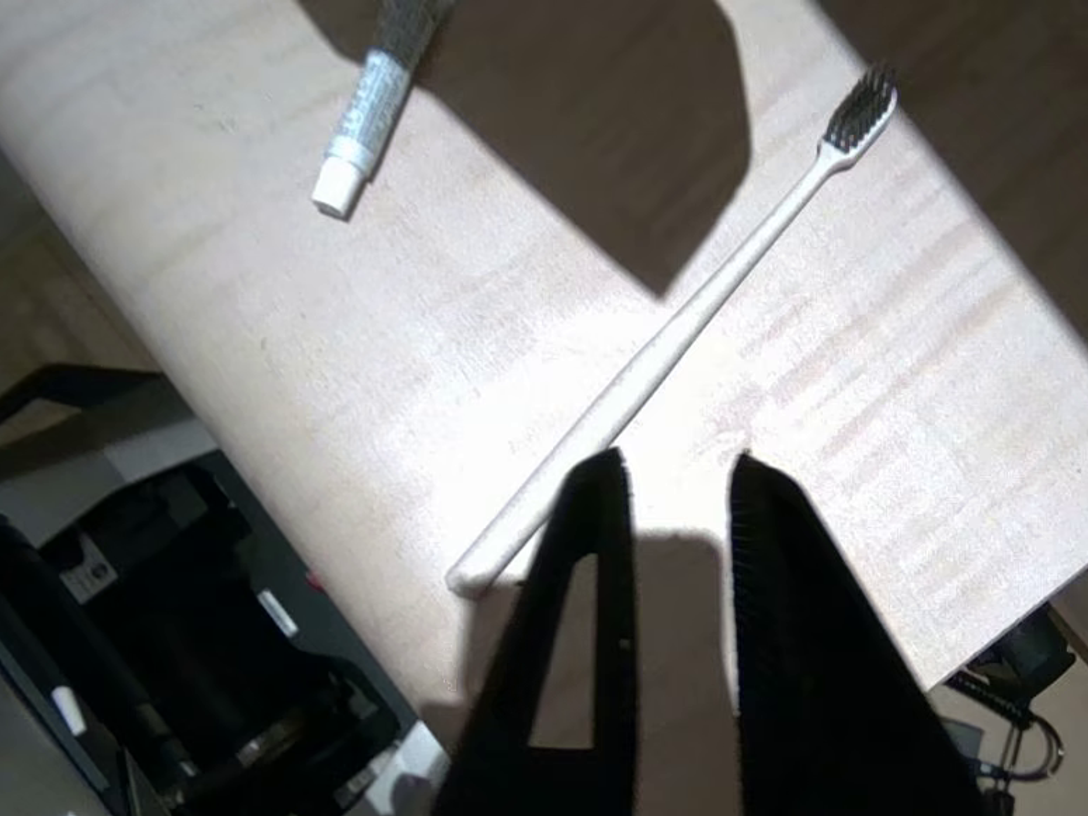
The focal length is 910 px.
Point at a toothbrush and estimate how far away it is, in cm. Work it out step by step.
Location: (869, 107)
Edge pixels: (461, 595), (893, 79)
Size in the image = √((893 - 461)² + (595 - 79)²) = 673 px
Real size ≈ 17.3 cm
Depth = focal length · real size / size in the image = 910 · 17.3 / 673 = 23.4 cm
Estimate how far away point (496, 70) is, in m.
0.245
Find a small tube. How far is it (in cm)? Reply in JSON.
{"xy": [364, 110], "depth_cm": 23.6}
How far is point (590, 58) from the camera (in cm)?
24.5
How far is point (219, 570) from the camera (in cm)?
75.2
